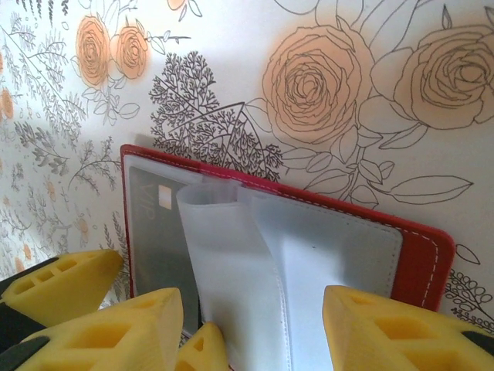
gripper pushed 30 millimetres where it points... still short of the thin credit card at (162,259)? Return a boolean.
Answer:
True
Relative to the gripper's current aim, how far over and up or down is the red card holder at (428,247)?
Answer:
51 millimetres to the right, 18 millimetres up
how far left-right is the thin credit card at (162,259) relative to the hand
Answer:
47 millimetres to the left
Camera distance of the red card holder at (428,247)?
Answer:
About 87 millimetres
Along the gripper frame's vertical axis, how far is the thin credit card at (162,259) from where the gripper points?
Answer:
32 millimetres down
